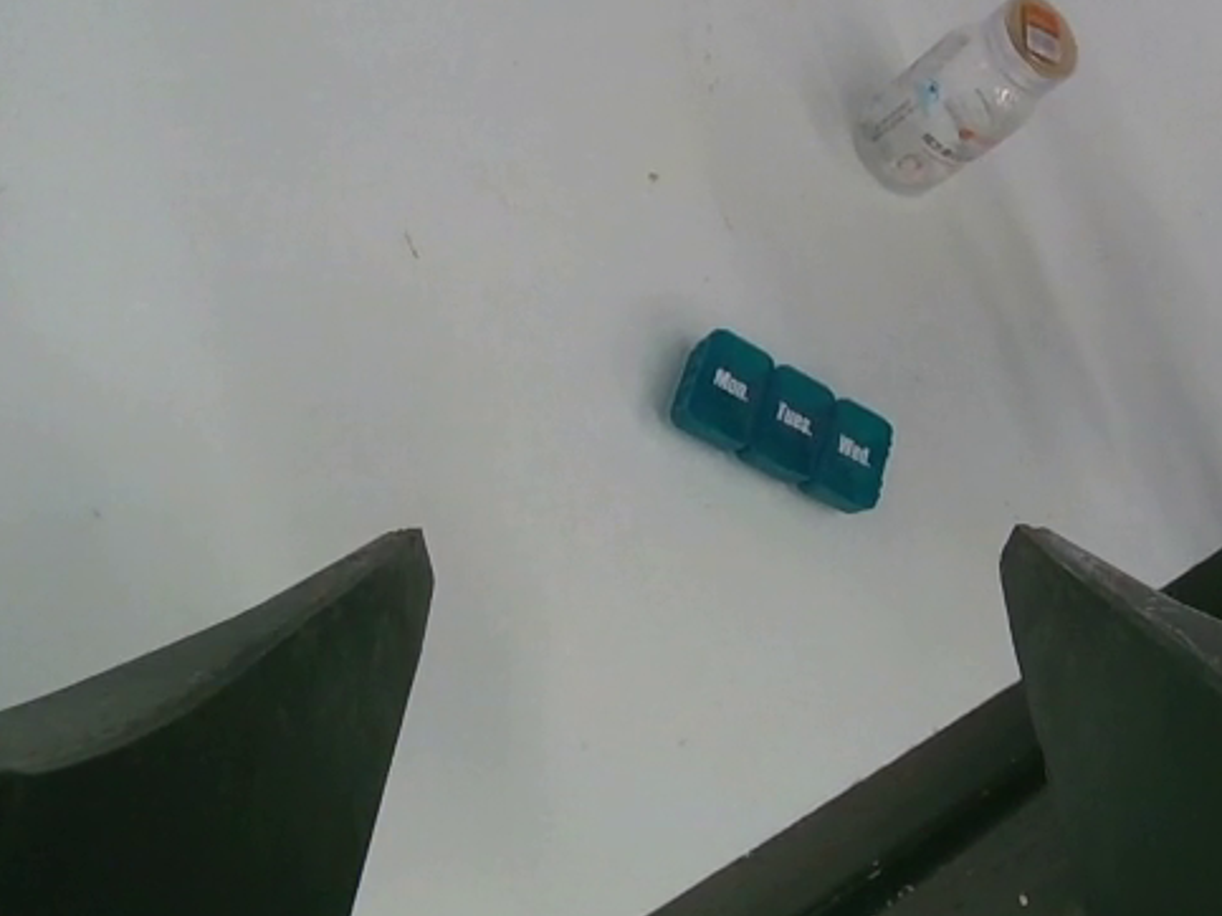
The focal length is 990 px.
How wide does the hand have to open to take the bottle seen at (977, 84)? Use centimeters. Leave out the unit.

4.7

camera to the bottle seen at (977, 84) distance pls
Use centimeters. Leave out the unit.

40.2

